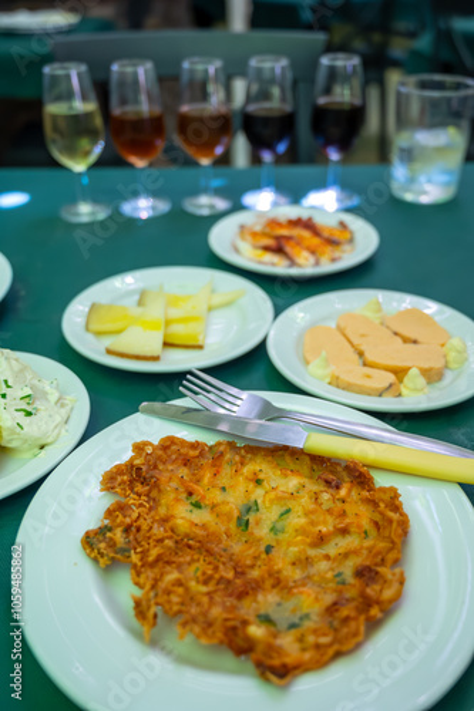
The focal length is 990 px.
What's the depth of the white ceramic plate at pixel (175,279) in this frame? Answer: about 80.3 centimetres
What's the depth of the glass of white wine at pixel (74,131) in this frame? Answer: about 89.4 centimetres
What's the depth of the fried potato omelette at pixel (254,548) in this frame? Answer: about 54.9 centimetres
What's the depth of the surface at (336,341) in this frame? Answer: about 70.4 centimetres
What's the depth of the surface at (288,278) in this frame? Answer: about 82.0 centimetres
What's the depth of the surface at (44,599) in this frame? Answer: about 52.8 centimetres
